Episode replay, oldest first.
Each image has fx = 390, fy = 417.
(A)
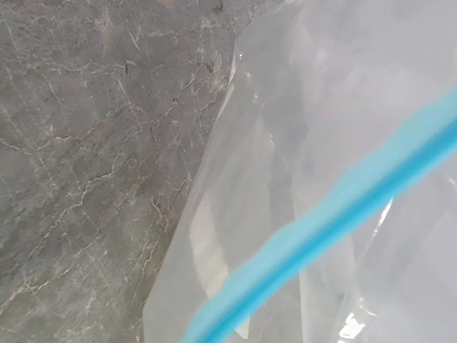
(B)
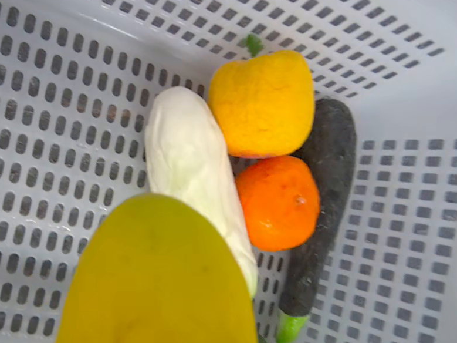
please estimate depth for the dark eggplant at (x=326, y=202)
0.289 metres

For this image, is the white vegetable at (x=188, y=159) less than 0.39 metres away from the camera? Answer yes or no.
yes

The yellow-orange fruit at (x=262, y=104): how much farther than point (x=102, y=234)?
0.157 metres

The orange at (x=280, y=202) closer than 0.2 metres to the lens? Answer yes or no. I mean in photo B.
no

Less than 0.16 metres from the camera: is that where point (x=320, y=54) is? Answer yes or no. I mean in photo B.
no

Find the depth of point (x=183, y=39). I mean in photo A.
0.291 metres

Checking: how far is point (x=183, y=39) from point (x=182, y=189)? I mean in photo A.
0.104 metres

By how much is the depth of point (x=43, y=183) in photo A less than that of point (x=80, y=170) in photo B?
0.072 metres

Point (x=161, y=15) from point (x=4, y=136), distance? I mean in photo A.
0.155 metres

